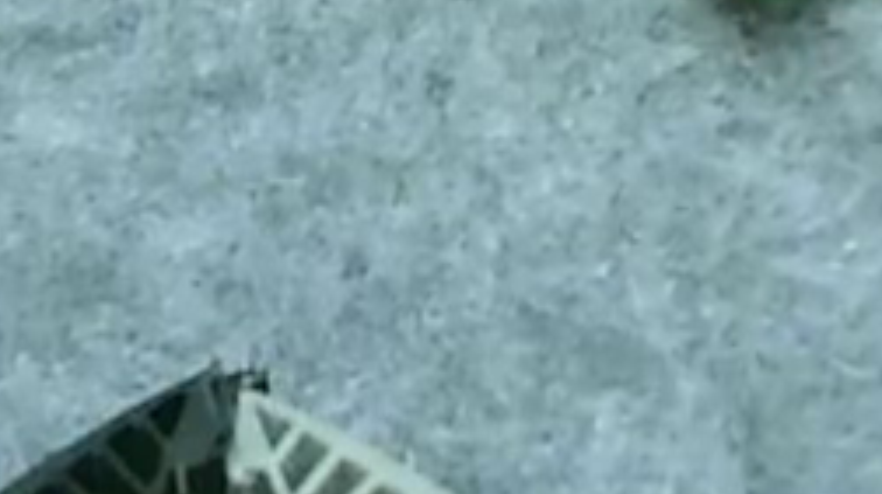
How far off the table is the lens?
~134 millimetres
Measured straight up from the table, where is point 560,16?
~0 millimetres
